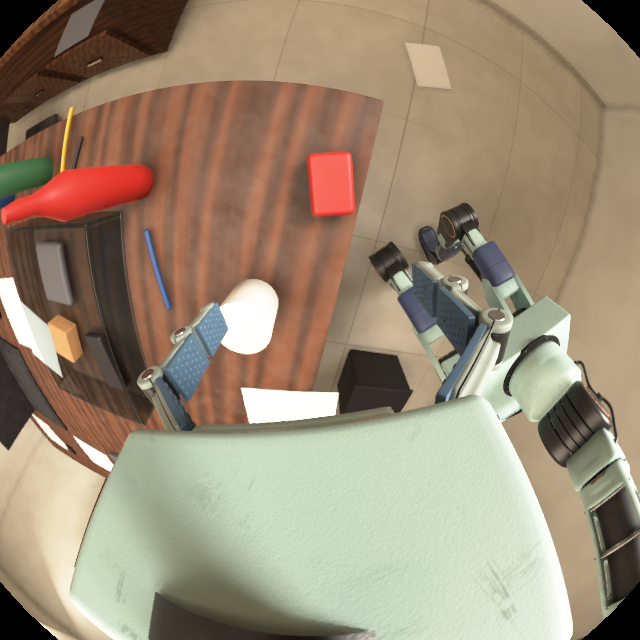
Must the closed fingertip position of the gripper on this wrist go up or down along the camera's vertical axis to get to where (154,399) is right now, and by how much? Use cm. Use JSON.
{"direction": "down", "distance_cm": 5.5}

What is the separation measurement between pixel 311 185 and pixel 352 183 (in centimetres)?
5.5

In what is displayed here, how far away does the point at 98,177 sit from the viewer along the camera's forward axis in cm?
18.2

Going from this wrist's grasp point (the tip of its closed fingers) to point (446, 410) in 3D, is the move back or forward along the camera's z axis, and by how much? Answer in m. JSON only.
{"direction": "back", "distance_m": 0.128}

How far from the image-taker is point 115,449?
81.3 cm

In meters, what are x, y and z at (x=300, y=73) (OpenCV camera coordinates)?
(-0.083, -1.048, 0.686)

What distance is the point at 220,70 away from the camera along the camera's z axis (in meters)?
0.643

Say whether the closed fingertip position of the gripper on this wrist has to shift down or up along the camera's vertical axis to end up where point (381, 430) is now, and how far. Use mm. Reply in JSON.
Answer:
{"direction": "down", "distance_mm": 36}

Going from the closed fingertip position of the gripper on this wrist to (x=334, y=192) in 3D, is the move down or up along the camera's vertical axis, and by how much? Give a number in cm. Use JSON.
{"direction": "up", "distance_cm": 15.3}

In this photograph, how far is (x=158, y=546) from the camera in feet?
0.081

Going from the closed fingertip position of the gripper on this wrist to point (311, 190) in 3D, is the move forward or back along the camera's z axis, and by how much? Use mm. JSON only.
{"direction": "forward", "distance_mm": 131}

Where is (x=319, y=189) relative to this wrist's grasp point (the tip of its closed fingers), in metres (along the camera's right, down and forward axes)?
(0.004, -0.156, 0.128)

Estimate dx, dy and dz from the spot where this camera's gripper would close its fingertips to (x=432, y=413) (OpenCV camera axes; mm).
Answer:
(26, 34, -127)

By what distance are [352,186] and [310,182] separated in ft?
0.184

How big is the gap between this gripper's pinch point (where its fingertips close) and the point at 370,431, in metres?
0.133

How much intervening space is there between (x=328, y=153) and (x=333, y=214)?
85 millimetres

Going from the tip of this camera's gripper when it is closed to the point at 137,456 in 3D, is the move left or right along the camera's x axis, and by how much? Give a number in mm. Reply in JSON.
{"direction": "left", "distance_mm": 41}

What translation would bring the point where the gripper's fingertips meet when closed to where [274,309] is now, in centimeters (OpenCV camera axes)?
(-6.5, 0.0, 20.7)

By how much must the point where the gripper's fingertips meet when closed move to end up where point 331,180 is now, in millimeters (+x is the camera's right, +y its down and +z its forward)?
(19, -167, 121)

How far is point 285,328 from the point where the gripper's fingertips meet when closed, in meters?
0.288
